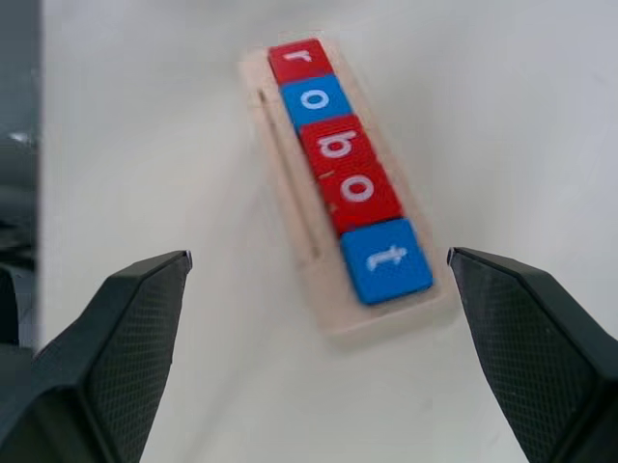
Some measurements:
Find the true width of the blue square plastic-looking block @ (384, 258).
around 26 mm
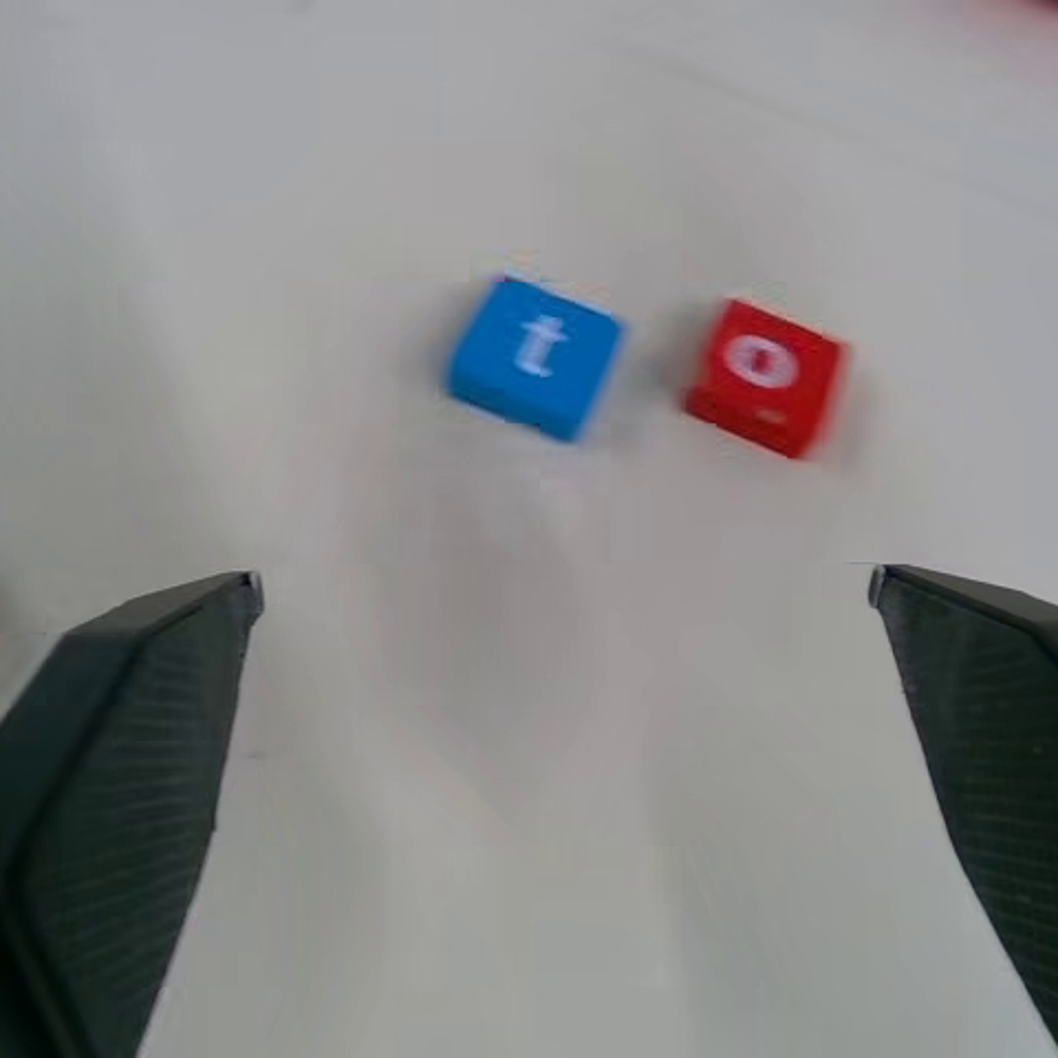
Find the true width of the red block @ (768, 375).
around 29 mm
